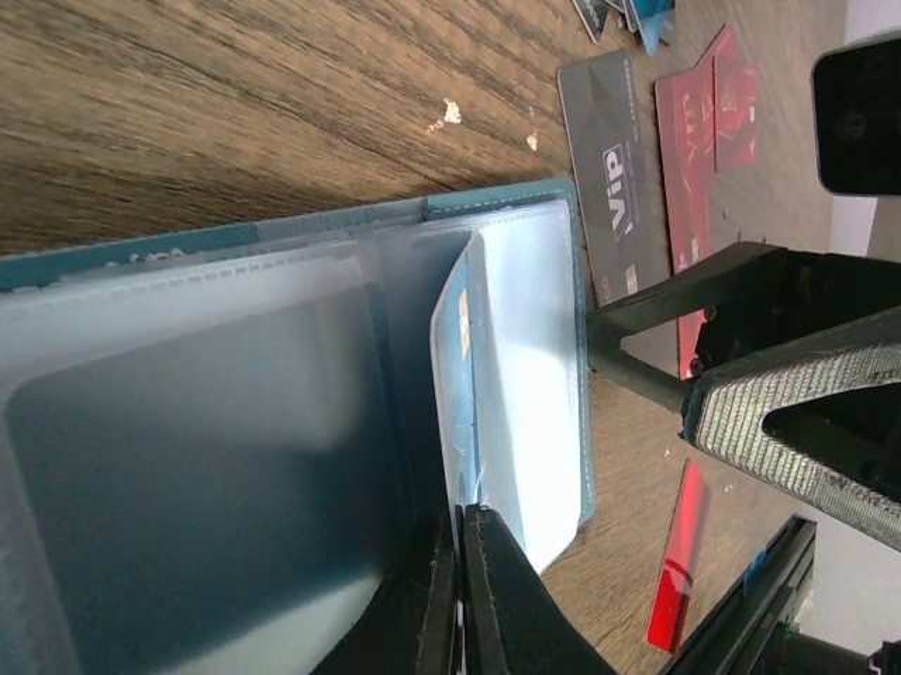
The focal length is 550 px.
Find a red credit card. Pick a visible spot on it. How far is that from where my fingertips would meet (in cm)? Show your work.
Where the fingertips would meet: at (459, 543), depth ≈ 9.5 cm
Red credit card: at (693, 506), depth ≈ 27.7 cm
Forward = object depth - fingertip depth = 27.7 - 9.5 = 18.2 cm
Right of the fingertips ≈ 11.9 cm
Down from the fingertips ≈ 4.8 cm
Total distance = √(forward² + right² + down²) = √(18.2² + 11.9² + 4.8²) = 22.3 cm
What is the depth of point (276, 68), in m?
0.088
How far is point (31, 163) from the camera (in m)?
0.064
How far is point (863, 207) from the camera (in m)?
0.652
